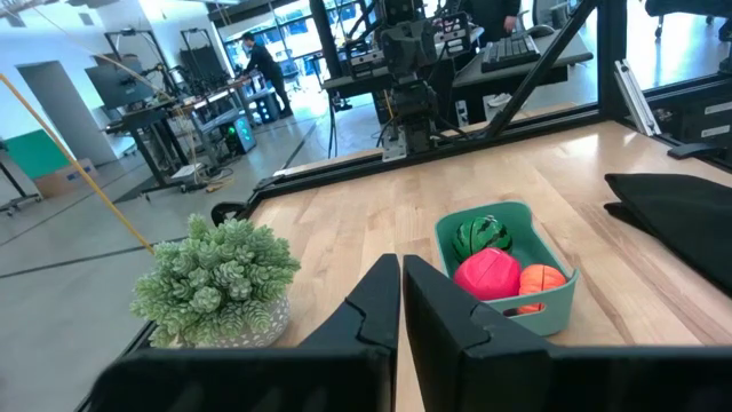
Tell me how far into the scene the surface at (566, 247) sits, measured from the camera. (Unit: centimetres) Roughly is fine.
Answer: 40
the depth at the surface at (128, 254) in centimetres? Roughly is fine.
Answer: 288
the surface at (200, 112) further than 200 cm from cam
Answer: Yes.
What's the range from the camera to the surface at (448, 182) in centimetres? Roughly is fine.
Answer: 63
